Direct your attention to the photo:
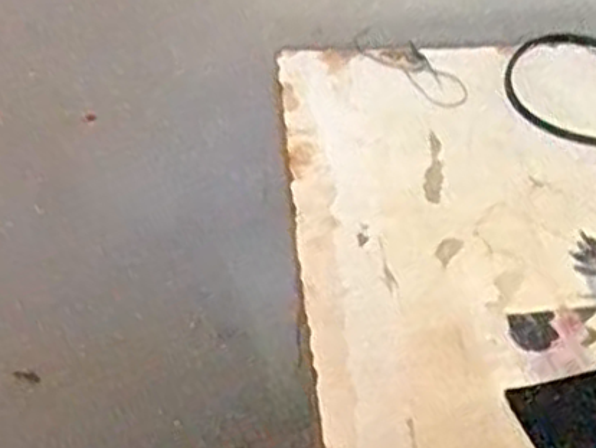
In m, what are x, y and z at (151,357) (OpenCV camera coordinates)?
(-0.101, 0.093, 0.682)

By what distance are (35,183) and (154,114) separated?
0.252ft

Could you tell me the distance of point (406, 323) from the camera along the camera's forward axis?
1.320 feet

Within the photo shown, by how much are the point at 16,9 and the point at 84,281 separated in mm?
198

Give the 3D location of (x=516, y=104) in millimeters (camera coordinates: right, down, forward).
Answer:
(107, -58, 476)

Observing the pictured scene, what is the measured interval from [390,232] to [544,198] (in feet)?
0.244

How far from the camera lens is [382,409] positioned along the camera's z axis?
0.377 metres

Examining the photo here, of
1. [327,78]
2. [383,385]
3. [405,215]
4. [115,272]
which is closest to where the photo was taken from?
[383,385]

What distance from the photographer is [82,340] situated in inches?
25.82

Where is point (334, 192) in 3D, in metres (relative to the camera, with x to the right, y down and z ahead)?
(0.016, -0.014, 0.438)

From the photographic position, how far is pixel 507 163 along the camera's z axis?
45.4 cm

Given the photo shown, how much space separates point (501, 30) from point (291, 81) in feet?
0.380

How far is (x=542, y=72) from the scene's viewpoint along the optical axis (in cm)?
48.4

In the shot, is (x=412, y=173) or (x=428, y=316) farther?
(x=412, y=173)

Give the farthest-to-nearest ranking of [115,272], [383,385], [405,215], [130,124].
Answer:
[115,272] → [130,124] → [405,215] → [383,385]

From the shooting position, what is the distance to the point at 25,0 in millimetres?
473

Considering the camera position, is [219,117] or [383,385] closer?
[383,385]

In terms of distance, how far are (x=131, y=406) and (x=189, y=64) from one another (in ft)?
0.964

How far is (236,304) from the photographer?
0.661 m

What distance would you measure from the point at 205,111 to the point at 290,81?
79mm

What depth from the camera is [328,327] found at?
39.7cm

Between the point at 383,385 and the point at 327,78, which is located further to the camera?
the point at 327,78

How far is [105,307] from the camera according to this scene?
2.096 feet
